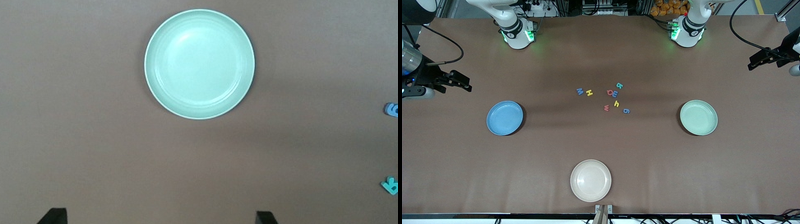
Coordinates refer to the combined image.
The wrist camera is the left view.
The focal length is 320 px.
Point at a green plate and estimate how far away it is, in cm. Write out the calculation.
Pixel: (199, 64)
Edges: (144, 64), (254, 64)
Apparent size = 254 - 144 = 110 px
True size ~ 20.0 cm
Distance from the camera = focal length * true size / apparent size = 320 * 20.0 / 110 = 58.2 cm
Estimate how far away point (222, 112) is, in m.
0.60
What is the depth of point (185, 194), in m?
0.67
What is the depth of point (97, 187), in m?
0.67
